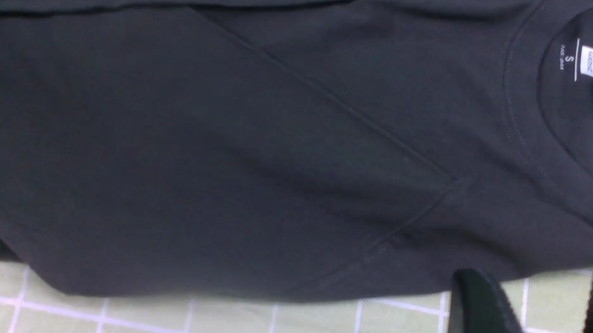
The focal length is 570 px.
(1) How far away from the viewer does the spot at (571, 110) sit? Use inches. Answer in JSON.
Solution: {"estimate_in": 14.4}
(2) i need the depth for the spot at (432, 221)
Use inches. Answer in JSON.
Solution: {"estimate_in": 13.8}
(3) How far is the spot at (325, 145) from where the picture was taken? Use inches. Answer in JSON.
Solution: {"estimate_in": 14.3}
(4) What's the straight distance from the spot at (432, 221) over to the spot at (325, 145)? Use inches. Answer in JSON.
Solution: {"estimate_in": 3.2}
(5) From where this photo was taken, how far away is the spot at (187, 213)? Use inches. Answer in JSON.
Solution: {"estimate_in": 13.9}
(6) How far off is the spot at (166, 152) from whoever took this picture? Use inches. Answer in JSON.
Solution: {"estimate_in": 14.3}
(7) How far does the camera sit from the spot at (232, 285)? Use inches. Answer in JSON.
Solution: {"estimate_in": 13.5}
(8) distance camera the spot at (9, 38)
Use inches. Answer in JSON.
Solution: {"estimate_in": 15.1}
